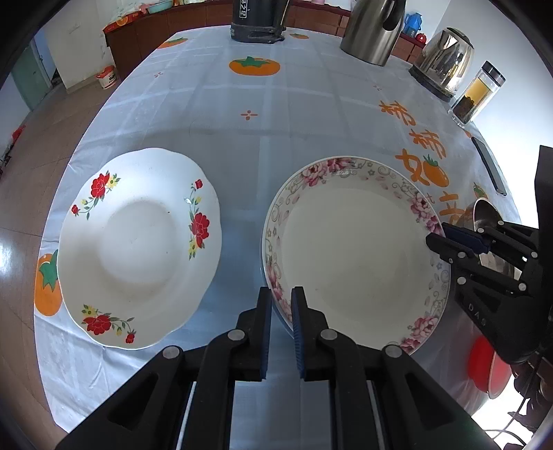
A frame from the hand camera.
camera to the point at (153, 133) distance pls Answer: 20.8 centimetres
In this picture, how far from the camera is the point at (140, 222)? Answer: 16.8 centimetres
From the camera, how far is the point at (428, 113)? Answer: 30.8 centimetres
I'd like the distance from the camera to the point at (312, 392). Answer: 14.1 centimetres
Give me the range from the camera to the point at (273, 136). Answer: 22.0 centimetres
What is the true 3D distance from the point at (142, 127) to the point at (153, 133)? Answer: 3.2 centimetres
